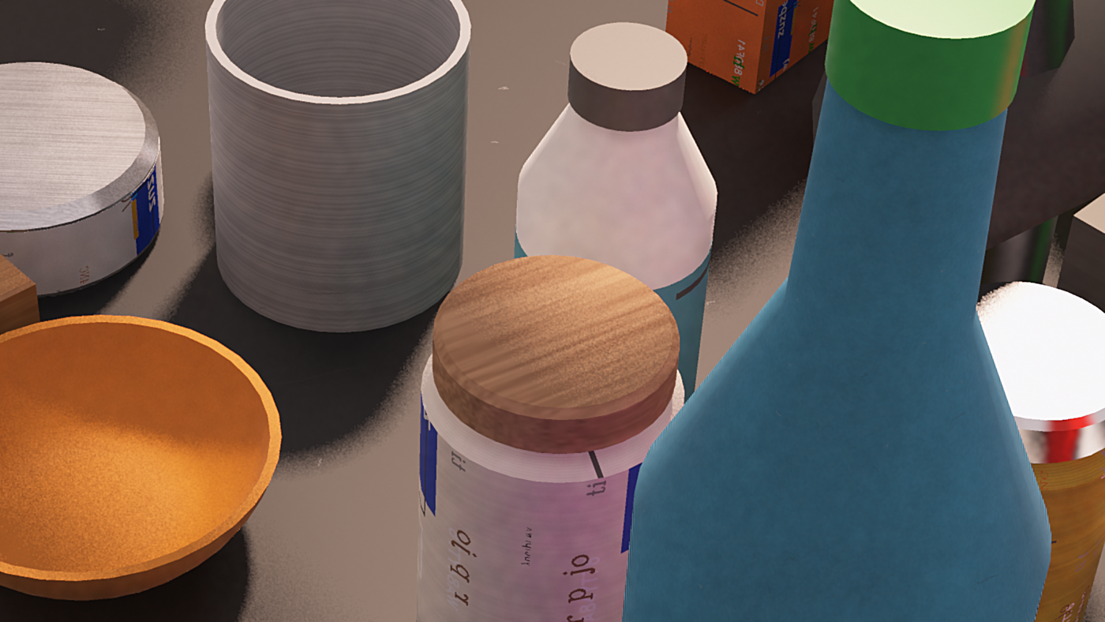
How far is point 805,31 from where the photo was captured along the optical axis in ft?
2.885

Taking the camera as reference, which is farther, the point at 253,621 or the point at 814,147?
the point at 253,621

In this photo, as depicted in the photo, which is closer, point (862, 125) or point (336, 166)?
point (862, 125)

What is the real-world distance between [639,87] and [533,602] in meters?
0.132

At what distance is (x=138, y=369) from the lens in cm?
72.0

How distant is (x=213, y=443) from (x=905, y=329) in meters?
0.344

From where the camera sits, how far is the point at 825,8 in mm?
884

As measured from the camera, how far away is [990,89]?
0.377 metres

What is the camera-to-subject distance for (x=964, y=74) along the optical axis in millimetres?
372

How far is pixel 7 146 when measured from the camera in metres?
0.770

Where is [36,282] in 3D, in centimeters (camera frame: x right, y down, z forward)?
(-15.7, -0.9, 76.1)

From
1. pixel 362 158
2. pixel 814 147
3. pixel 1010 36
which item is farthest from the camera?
pixel 362 158

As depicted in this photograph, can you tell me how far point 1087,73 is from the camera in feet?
2.153

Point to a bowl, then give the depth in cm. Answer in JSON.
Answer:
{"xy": [124, 454], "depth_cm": 71.5}

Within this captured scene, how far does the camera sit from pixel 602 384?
1.929ft

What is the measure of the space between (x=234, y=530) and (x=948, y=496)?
28.8 centimetres

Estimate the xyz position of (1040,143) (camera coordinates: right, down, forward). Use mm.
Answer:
(127, -44, 648)

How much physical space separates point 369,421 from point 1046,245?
0.203 meters
